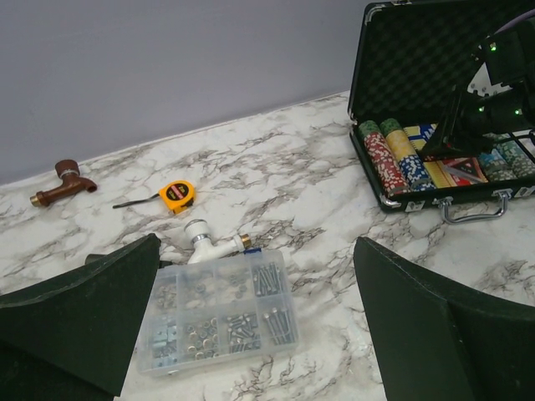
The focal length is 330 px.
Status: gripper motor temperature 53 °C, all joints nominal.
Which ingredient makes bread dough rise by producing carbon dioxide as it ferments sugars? Yeast
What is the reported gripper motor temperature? 53 °C
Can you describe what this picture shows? Dark gripper fingers reach over a marbled surface holding a compartment box of hardware, pipe fittings, a yellow-orange tape measure and an open case of poker chips with another robotic gripper above it.
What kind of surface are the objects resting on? They are resting on a white surface with grey marble-like veining.
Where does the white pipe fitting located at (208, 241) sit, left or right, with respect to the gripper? Left.
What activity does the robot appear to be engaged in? It seems to be handling or sorting items on a table, with one gripper reaching into an open case.
